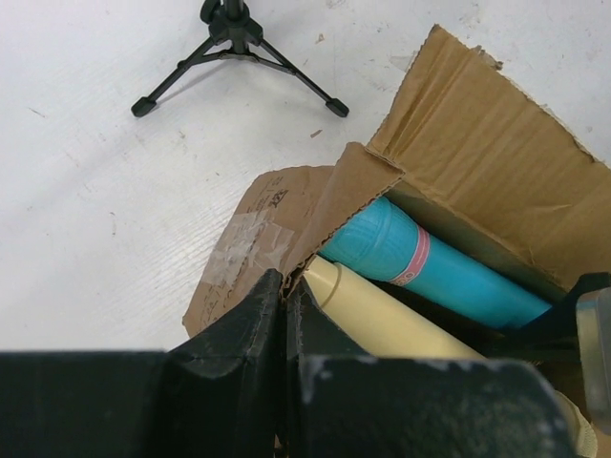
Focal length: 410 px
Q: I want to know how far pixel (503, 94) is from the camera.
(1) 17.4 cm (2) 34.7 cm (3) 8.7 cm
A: (1)
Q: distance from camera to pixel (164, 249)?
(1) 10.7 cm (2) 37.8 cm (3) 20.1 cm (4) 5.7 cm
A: (2)
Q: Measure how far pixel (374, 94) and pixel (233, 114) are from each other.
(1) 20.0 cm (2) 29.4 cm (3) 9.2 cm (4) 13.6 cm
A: (4)
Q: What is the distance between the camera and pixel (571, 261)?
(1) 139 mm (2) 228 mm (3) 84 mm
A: (2)
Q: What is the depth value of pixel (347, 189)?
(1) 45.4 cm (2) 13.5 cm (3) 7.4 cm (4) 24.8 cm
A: (2)
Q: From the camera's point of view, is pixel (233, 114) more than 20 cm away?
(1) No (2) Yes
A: (2)
